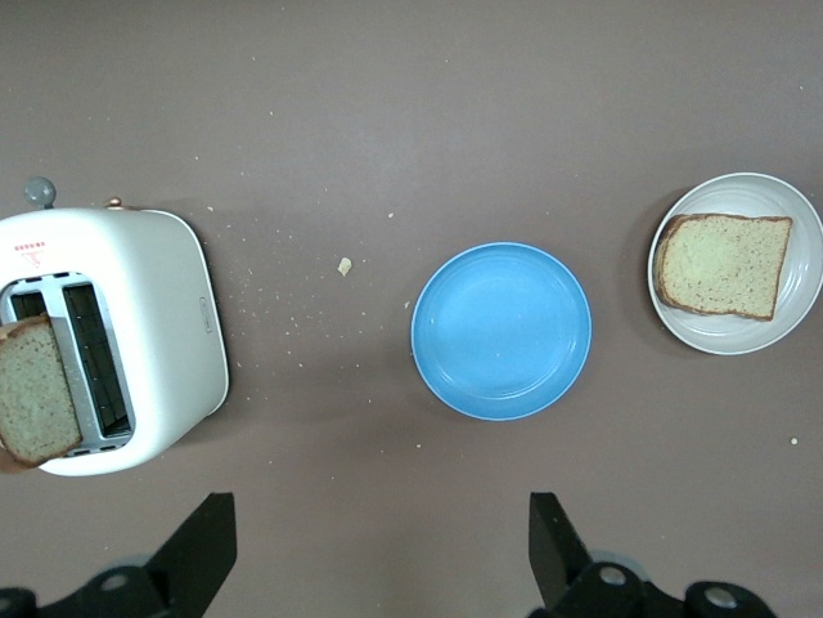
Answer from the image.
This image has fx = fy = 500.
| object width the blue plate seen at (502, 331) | 20.2 cm |
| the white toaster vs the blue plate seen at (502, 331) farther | the blue plate |
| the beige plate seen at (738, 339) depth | 56.5 cm |
